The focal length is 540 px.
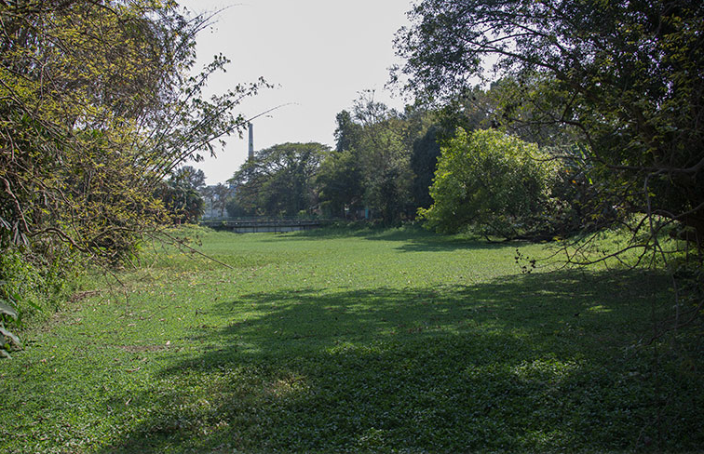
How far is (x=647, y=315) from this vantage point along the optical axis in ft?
25.3

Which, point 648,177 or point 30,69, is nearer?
point 648,177

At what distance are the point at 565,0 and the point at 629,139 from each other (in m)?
4.41

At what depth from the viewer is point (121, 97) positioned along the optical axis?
29.6 ft

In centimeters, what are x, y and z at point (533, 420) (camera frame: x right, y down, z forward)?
(145, 155, 436)

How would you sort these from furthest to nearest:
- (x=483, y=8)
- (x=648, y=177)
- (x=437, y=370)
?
(x=483, y=8)
(x=437, y=370)
(x=648, y=177)

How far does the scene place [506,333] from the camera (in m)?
6.92

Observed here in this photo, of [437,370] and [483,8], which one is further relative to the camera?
[483,8]

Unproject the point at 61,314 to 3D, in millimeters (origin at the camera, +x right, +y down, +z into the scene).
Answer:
(-5062, 1534, 9440)

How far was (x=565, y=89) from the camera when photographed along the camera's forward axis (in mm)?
7487

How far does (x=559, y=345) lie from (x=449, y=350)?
49.9 inches

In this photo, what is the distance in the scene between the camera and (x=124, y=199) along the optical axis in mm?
10291

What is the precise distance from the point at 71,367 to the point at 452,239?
1085 inches

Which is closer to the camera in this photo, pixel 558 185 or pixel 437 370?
pixel 437 370

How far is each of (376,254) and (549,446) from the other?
1914cm

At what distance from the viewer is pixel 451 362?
18.9ft

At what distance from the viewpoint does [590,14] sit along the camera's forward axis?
9.33m

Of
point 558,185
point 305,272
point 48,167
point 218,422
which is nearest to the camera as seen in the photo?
point 218,422

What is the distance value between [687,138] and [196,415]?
17.7 ft

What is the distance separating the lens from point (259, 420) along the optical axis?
4489 millimetres

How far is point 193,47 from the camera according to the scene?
1036 cm

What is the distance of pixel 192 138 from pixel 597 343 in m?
8.51

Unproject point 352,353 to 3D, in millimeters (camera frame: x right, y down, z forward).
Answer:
(6, 1442, 6214)
